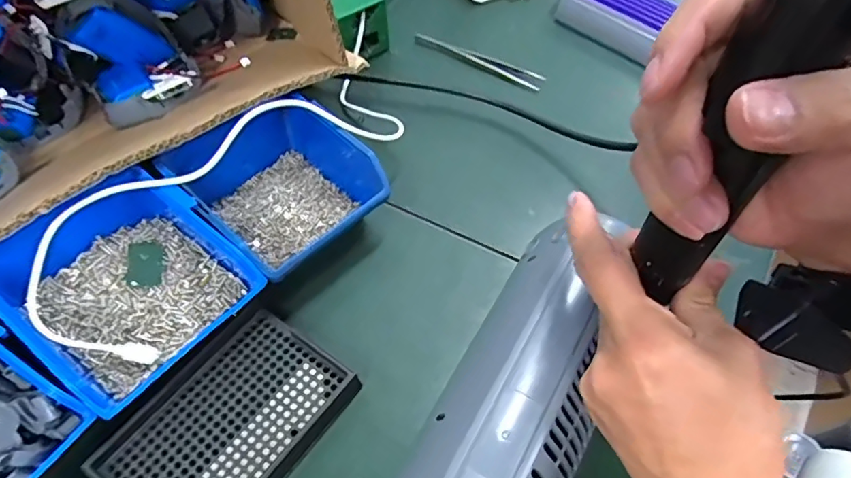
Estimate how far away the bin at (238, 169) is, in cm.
38.2
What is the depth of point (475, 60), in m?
0.485
